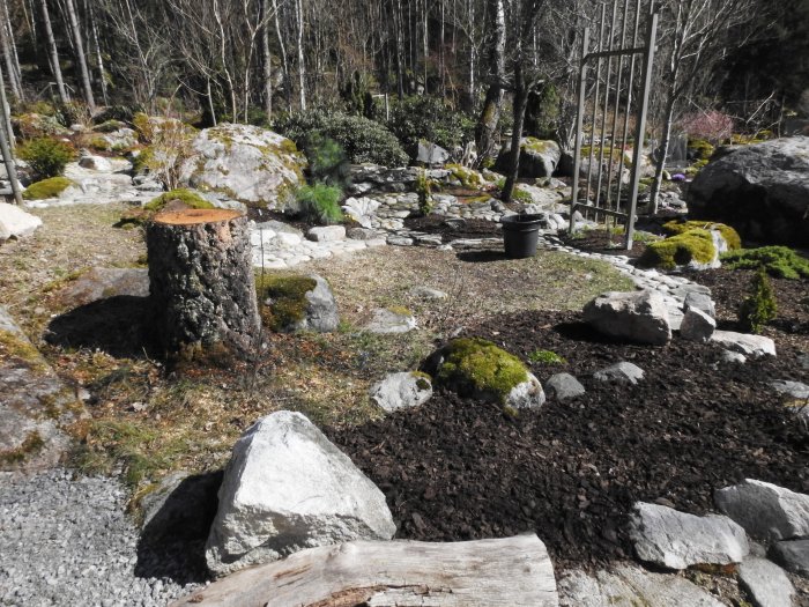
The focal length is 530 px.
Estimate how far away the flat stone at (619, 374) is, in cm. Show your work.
Edge pixels: (593, 373), (644, 377)
Actual span ≈ 35.5 cm
Span in the image = √((644 − 593)² + (377 − 373)²) = 51 px
Depth = focal length × actual span / span in the image = 530 × 35.5 / 51 = 368.9 cm
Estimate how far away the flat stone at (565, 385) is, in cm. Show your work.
Edge pixels: (545, 386), (584, 386)
Actual span ≈ 26.1 cm
Span in the image = 584 − 545 = 39 px
Depth = focal length × actual span / span in the image = 530 × 26.1 / 39 = 354.7 cm
